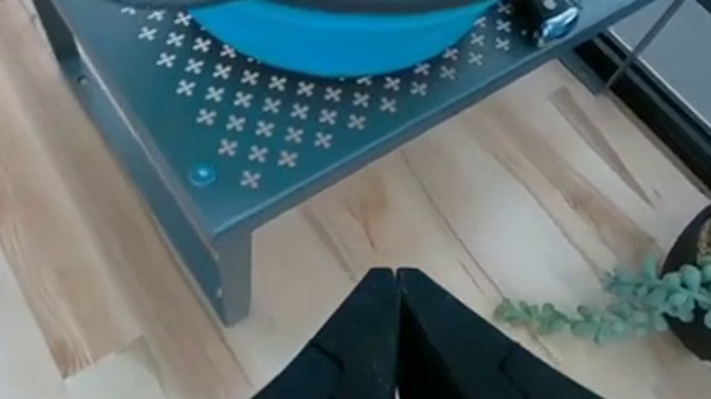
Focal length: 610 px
Measured from the camera, the point at (325, 314) sits behind the point at (532, 34) by 75 millimeters.
Measured from the camera, the point at (137, 219) is 352 millimeters away.
The Euclidean distance from the trailing sprig at (637, 299) to the point at (172, 286) measures 253 millimeters.
